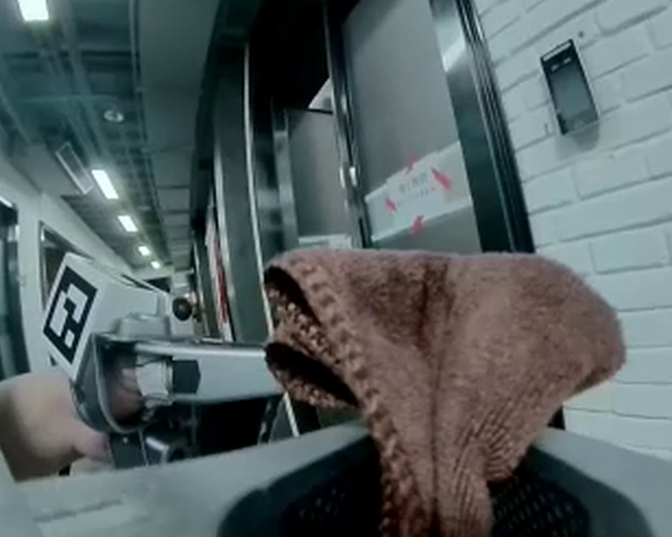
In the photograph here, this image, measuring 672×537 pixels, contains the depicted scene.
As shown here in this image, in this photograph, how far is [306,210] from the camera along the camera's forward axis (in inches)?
89.31

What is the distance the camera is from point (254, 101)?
7.812 feet

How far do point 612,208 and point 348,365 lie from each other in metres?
0.530

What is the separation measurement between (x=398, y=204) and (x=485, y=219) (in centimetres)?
64.8

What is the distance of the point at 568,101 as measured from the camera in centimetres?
39.7

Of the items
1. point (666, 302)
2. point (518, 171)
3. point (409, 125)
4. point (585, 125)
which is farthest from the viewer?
point (409, 125)

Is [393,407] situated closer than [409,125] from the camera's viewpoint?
Yes

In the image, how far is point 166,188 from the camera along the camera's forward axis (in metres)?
4.821

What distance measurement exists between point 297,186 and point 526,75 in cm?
191.8

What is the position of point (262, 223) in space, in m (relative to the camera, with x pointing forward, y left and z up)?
(2.315, 0.502, 0.299)

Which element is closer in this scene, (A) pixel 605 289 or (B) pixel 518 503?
(B) pixel 518 503

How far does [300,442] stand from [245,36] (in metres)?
3.244

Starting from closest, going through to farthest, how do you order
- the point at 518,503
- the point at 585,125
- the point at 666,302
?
the point at 518,503 < the point at 666,302 < the point at 585,125

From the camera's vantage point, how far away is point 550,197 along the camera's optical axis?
482 mm

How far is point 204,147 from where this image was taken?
3737mm

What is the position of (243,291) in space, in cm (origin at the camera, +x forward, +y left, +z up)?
(239.8, 65.0, -16.0)

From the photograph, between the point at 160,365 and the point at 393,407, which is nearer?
the point at 393,407

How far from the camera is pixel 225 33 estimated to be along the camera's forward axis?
2.469 m

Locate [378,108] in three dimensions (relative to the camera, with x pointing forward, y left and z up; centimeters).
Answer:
(124.4, -14.4, 64.6)

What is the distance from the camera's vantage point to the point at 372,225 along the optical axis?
1400mm

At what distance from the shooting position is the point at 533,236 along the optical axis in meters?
0.526

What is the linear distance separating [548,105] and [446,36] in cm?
30.5

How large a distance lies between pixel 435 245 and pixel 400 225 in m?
0.203
